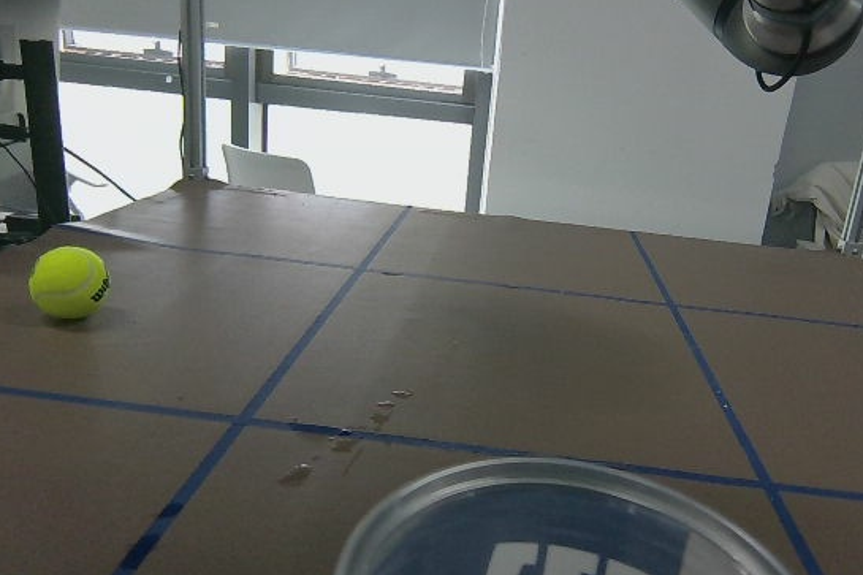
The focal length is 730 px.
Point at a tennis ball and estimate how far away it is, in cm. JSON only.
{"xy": [68, 282], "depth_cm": 67.4}
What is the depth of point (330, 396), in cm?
61.1
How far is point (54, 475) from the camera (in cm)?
46.8
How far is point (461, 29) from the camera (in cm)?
243.6
